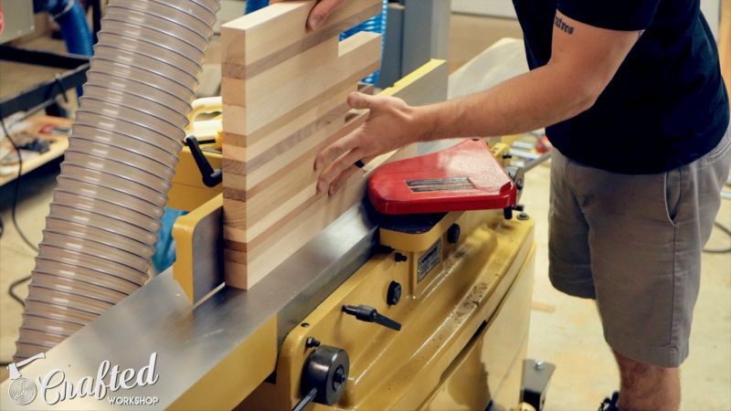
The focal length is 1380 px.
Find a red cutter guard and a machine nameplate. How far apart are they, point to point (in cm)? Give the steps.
Red cutter guard: pixel (443, 183), depth ≈ 242.3 cm
Machine nameplate: pixel (440, 184), depth ≈ 241.5 cm
Gap in the image plane ≈ 0.6 cm
Depth gap = 242.3 − 241.5 = 0.8 cm
Distance = √(gap in the image plane² + depth gap²) = √(0.6² + 0.8²) = 1.0 cm
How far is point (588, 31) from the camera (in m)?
2.111
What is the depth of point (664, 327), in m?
2.613
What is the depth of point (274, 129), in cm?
208.3
